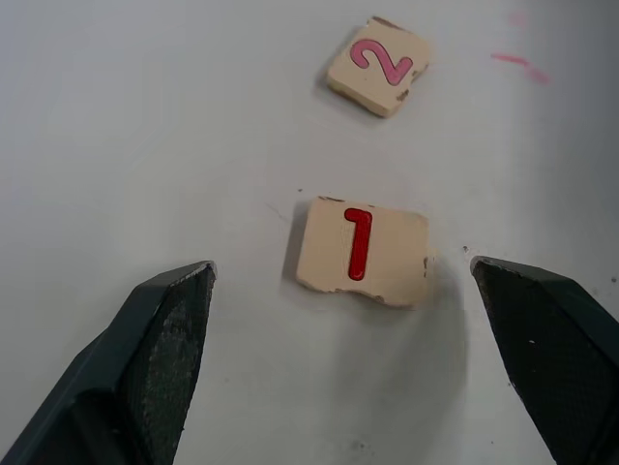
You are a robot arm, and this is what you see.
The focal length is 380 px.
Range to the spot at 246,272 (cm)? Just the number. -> 10.5
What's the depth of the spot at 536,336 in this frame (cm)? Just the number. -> 7.5
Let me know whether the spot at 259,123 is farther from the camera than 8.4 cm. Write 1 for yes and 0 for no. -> 1
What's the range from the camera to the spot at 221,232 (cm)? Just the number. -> 10.8
